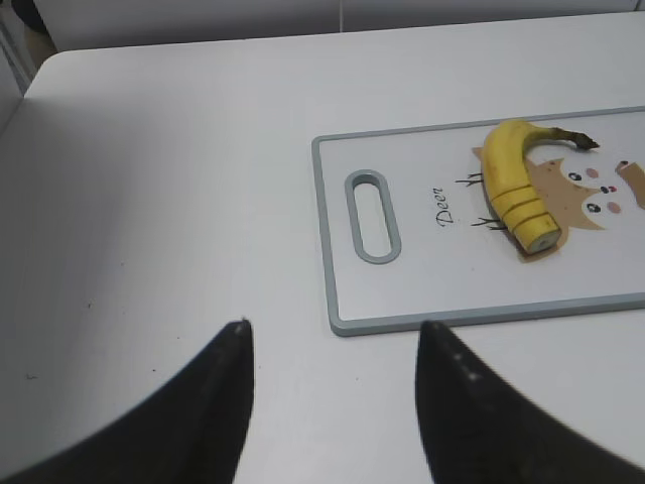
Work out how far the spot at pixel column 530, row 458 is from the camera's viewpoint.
6.7 cm.
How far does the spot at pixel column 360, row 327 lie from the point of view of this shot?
37.5 cm.
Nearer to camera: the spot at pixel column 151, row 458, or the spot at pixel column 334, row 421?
The spot at pixel column 151, row 458.
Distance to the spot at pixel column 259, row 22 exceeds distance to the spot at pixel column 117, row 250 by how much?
24.5 cm.
